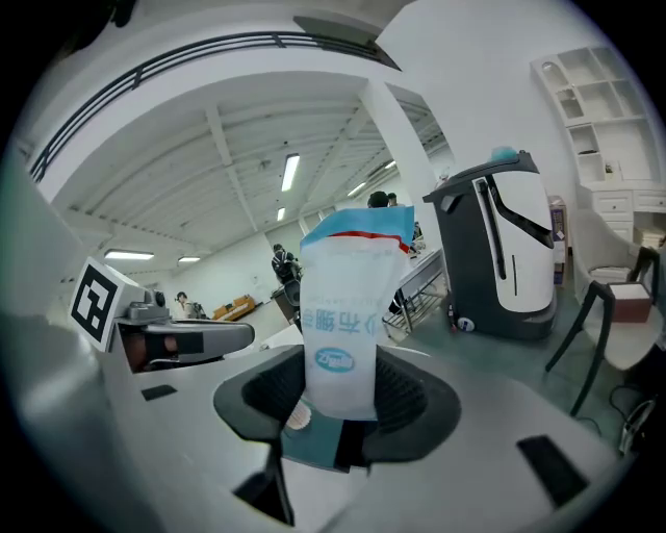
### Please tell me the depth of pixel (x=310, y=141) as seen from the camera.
~2.24 metres

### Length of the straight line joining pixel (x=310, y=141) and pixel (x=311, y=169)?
~1.03 metres

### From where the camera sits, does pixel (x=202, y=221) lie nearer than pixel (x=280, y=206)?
yes

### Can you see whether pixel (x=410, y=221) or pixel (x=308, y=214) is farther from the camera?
pixel (x=308, y=214)

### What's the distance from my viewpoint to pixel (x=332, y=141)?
~2.46 metres

